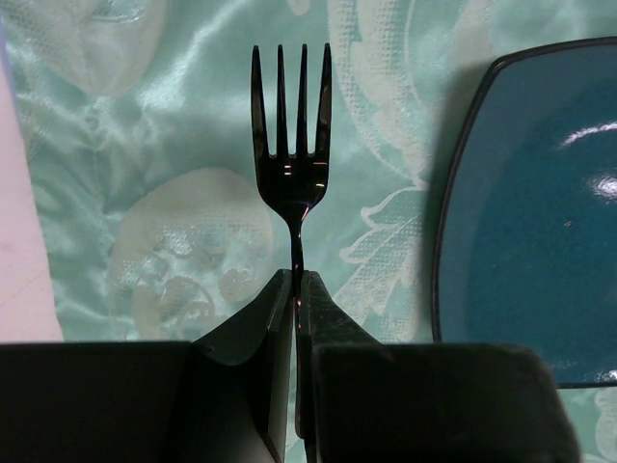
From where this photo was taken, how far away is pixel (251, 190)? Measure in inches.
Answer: 7.2 in.
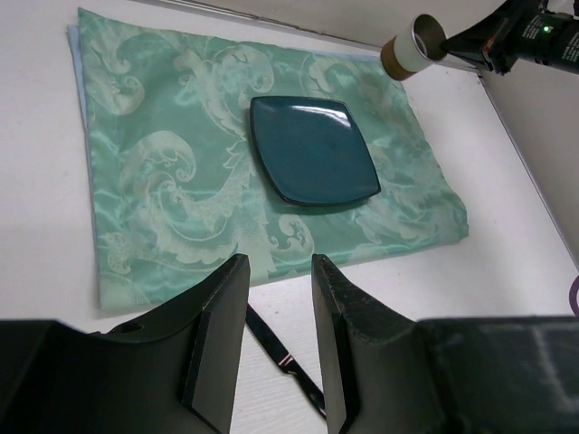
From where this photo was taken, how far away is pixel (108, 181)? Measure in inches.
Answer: 15.2 in.
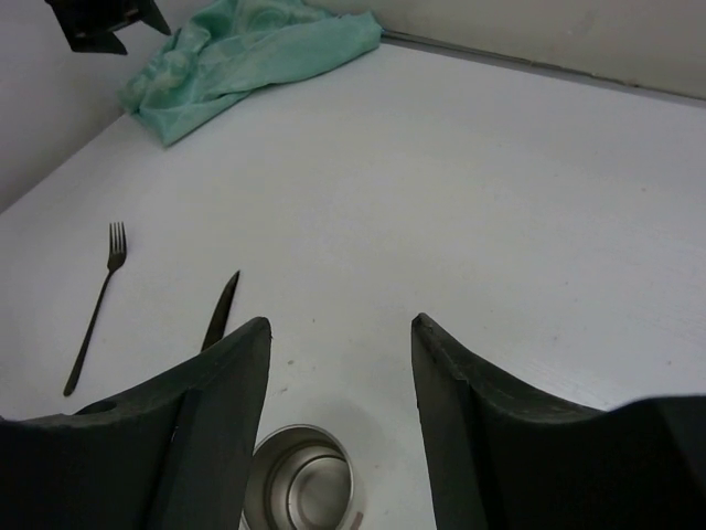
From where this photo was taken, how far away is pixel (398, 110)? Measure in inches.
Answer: 22.5 in.
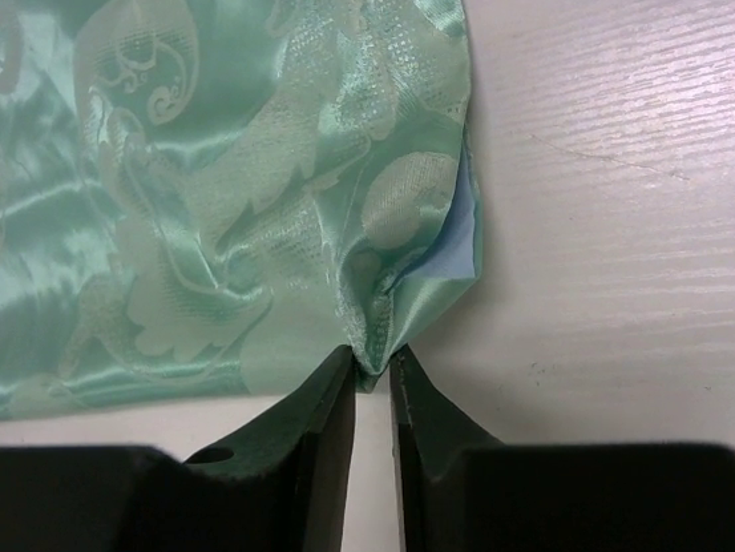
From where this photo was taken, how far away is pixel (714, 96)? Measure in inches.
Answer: 5.4 in.
